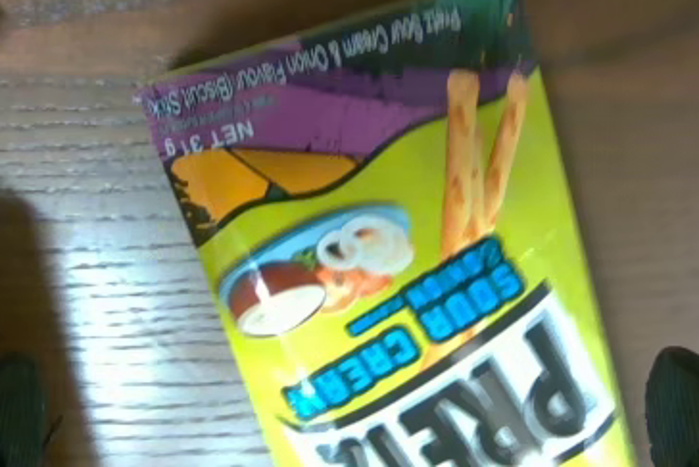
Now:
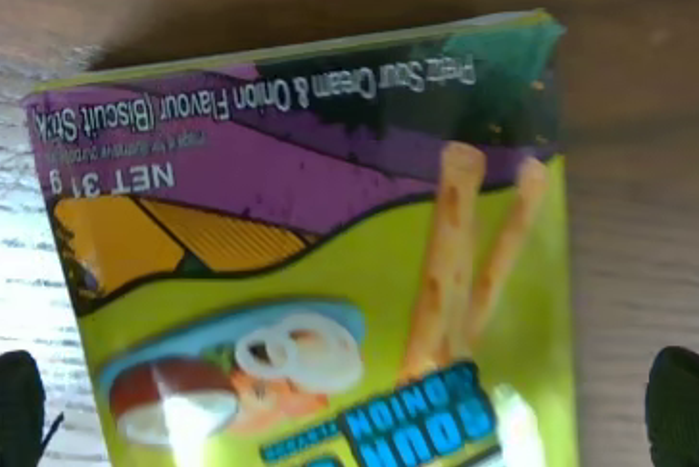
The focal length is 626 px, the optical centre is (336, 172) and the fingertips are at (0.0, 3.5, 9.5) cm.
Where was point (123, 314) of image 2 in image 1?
[231, 236]
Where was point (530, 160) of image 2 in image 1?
[514, 75]
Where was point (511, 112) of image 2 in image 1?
[491, 42]
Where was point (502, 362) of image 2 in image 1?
[519, 233]
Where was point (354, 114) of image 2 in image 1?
[376, 64]
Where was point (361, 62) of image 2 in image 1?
[377, 24]
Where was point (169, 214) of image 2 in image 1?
[254, 157]
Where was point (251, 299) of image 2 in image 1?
[323, 211]
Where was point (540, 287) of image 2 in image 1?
[540, 172]
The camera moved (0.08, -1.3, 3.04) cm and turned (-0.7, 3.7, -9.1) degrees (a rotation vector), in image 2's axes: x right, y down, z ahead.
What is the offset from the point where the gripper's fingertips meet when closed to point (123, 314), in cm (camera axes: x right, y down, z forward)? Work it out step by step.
Match in image 1: (231, 236)
Lens distortion: small
With the camera's turn undone = (231, 236) rotated by (0.7, -3.7, 9.1) degrees = (181, 208)
Parallax in y = 208 - 314 = -106 px
Pixels from centre = 208 - 172 = 36 px
Depth = (focal length * move down - pixels from centre * move ahead) / parallax = (626 * (-1.3) - 36 * 3.04) / (-106) = (-813.8 - 109.44) / (-106) = -923.24 / (-106) = 8.7 cm
Right of the camera = (x - centre x) * depth / focal length = (123 - 336) * 8.7 / 626 = -3.0 cm
Down from the camera = (y - centre y) * depth / focal length = (314 - 172) * 8.7 / 626 = 2.0 cm
From the fingertips = (right, down, depth) - fingertips = (-3.0, 2.0, 8.7) - (0.0, 3.5, 9.5) = (-3.0, -1.5, -0.8) cm
Between the fingers? maybe
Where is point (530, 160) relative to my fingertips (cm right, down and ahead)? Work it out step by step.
Match in image 1: (514, 75)
Lens distortion: small
With the camera's turn undone = (514, 75) rotated by (0.7, -3.7, 9.1) degrees = (485, 95)
Parallax in y = 95 - 160 = -65 px
Pixels from centre = 95 - 172 = -77 px
Depth = (focal length * move down - pixels from centre * move ahead) / parallax = (626 * (-1.3) - (-77) * 3.04) / (-65) = (-813.8 - (-234.08)) / (-65) = -579.72 / (-65) = 8.9 cm
Right of the camera = (x - centre x) * depth / focal length = (530 - 336) * 8.9 / 626 = 2.8 cm
Down from the camera = (y - centre y) * depth / focal length = (160 - 172) * 8.9 / 626 = -0.2 cm
From the fingertips = (right, down, depth) - fingertips = (2.8, -0.2, 8.9) - (0.0, 3.5, 9.5) = (2.8, -3.7, -0.6) cm
Between the fingers? no
